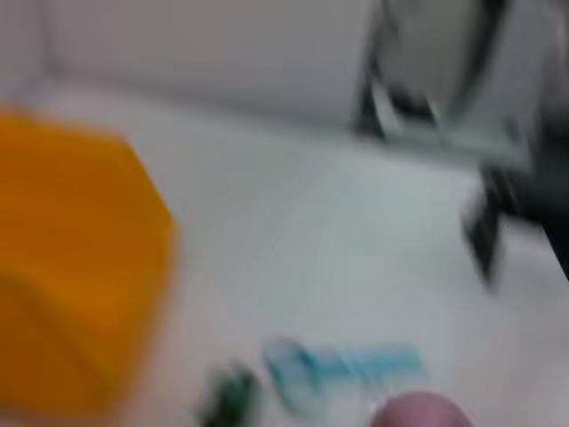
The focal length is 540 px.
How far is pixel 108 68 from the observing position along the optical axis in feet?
2.02

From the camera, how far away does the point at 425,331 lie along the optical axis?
39.0cm

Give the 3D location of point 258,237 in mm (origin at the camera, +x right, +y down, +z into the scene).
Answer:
(-16, 18, 431)

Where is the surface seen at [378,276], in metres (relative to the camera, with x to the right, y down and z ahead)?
(0.078, 0.047, 0.422)

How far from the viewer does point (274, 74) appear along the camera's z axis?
62.5 cm

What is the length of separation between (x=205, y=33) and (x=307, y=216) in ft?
0.95

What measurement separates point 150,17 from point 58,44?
0.356 ft

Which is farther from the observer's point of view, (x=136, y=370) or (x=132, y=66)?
(x=132, y=66)

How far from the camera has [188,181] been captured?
464 millimetres

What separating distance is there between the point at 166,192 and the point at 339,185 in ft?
0.51

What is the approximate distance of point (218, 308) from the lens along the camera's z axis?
14.89 inches

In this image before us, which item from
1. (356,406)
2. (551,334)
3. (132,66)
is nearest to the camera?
(356,406)

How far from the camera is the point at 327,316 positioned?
0.39m

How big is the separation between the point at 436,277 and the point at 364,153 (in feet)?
0.52

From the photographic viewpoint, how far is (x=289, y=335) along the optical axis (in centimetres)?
37.0

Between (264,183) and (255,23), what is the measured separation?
242 millimetres

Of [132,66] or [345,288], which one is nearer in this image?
[345,288]

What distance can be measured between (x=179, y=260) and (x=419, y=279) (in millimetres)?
186

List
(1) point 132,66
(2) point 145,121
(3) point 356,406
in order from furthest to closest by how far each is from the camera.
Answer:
(1) point 132,66 → (2) point 145,121 → (3) point 356,406

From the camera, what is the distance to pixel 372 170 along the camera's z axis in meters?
0.52

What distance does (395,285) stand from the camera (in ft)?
1.37

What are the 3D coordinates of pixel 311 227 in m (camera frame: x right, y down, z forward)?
(0.028, 0.010, 0.448)

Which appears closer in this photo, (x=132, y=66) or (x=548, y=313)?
(x=548, y=313)
